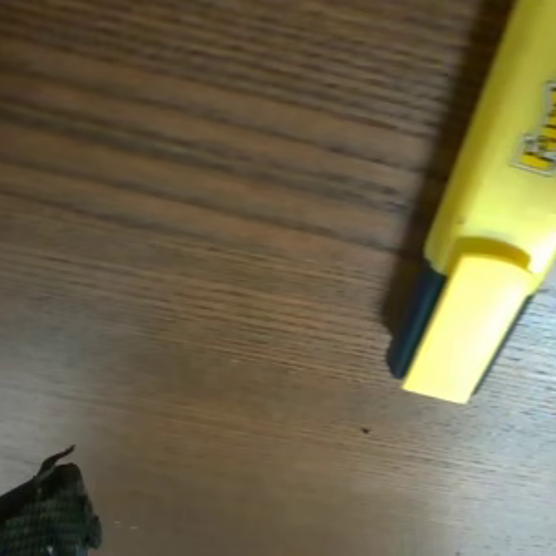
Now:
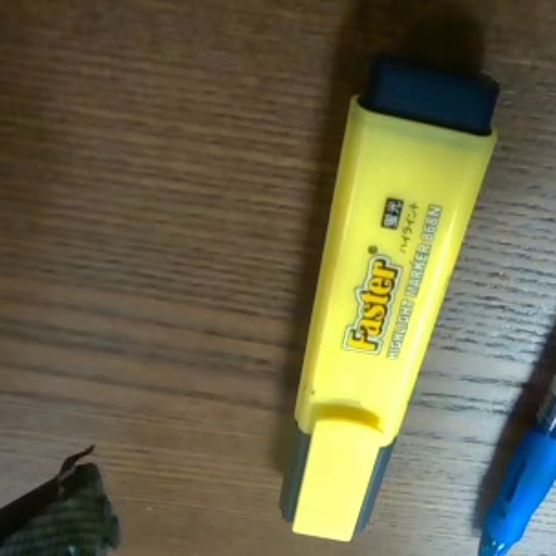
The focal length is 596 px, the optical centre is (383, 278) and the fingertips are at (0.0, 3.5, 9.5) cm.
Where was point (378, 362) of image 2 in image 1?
[548, 186]
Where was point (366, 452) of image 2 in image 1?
[509, 298]
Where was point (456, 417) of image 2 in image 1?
out of view
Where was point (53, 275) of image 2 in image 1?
[159, 63]
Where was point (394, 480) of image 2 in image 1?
[510, 343]
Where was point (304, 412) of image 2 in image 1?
[442, 248]
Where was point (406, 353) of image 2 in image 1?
out of view
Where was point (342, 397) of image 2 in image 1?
[495, 230]
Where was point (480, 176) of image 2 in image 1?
out of view
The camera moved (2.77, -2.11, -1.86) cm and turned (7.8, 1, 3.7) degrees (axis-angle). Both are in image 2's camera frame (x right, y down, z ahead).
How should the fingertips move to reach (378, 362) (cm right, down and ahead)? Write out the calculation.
Match in image 1: (548, 186)
Lens distortion: small
Without the rotation = (548, 186) rotated by (-7.8, -1, -3.7) degrees = (531, 258)
Shift in x = 531 - 378 = 153 px
Pixels from centre = 531 - 383 = 148 px
Depth = (focal length × move right - pixels from centre × move ahead) / shift = (596 × 2.77 - 148 × (-1.86)) / 153 = (1650.92 - (-275.28)) / 153 = 1926.2 / 153 = 12.6 cm
Right of the camera = (x - centre x) × depth / focal length = (378 - 383) × 12.6 / 596 = -0.1 cm
Down from the camera = (y - centre y) × depth / focal length = (362 - 278) × 12.6 / 596 = 1.8 cm
Offset = (right, down, depth) - fingertips = (-0.1, 1.8, 12.6) - (0.0, 3.5, 9.5) = (-0.1, -1.7, 3.1) cm
Between the fingers? no
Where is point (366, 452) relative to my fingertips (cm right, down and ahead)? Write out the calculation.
Match in image 1: (509, 298)
Lens distortion: small
Without the rotation = (509, 298) rotated by (-7.8, -1, -3.7) degrees = (503, 372)
Shift in x = 503 - 366 = 137 px
Pixels from centre = 503 - 383 = 120 px
Depth = (focal length × move right - pixels from centre × move ahead) / shift = (596 × 2.77 - 120 × (-1.86)) / 137 = (1650.92 - (-223.2)) / 137 = 1874.12 / 137 = 13.7 cm
Right of the camera = (x - centre x) × depth / focal length = (366 - 383) × 13.7 / 596 = -0.4 cm
Down from the camera = (y - centre y) × depth / focal length = (452 - 278) × 13.7 / 596 = 4.0 cm
Offset = (right, down, depth) - fingertips = (-0.4, 4.0, 13.7) - (0.0, 3.5, 9.5) = (-0.4, 0.5, 4.2) cm
Between the fingers? no
